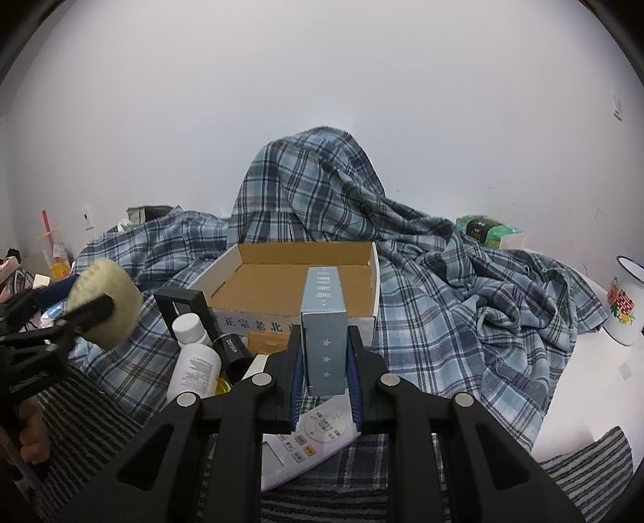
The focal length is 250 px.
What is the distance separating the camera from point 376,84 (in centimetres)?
41.9

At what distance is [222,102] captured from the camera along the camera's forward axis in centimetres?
46.6

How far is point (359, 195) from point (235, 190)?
0.337 meters

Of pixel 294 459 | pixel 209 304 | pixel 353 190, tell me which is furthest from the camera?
pixel 353 190

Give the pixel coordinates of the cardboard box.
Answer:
(374, 282)

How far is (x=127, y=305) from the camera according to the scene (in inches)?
5.85

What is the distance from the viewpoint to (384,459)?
13.4 cm

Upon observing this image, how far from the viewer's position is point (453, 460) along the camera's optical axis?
0.046 meters

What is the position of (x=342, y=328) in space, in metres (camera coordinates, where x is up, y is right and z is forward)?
(-0.024, 0.009, 0.098)

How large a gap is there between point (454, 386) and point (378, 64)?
1.940 feet

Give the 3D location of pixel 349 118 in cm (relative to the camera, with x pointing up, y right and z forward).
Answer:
(32.7, 6.3, 46.7)

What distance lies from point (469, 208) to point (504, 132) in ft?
0.754

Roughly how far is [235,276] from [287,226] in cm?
12.4

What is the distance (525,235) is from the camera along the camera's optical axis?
0.513 metres

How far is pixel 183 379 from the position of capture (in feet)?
0.515

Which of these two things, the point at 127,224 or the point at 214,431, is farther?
the point at 127,224

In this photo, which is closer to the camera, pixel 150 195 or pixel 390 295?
pixel 390 295

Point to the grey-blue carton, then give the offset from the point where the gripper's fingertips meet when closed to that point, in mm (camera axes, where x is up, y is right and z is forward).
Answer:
(324, 322), offset (15, 0, -32)

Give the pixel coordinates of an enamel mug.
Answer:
[626, 306]

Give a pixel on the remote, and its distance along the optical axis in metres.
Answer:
[310, 443], 0.138 metres

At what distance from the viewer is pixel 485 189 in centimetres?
48.8

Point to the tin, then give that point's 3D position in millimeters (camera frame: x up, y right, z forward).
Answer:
(125,310), at (-33, -152, 146)
